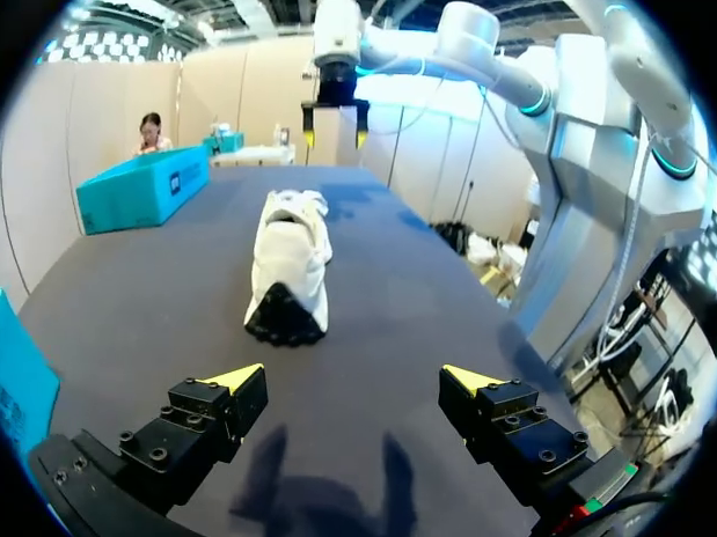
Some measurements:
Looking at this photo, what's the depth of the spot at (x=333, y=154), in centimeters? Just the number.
213
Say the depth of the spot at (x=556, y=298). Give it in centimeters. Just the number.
47
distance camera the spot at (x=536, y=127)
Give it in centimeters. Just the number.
41
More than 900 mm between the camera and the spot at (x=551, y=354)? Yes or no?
no
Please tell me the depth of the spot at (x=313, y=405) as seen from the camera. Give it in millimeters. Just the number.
189
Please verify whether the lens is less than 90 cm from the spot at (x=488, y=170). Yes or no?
no
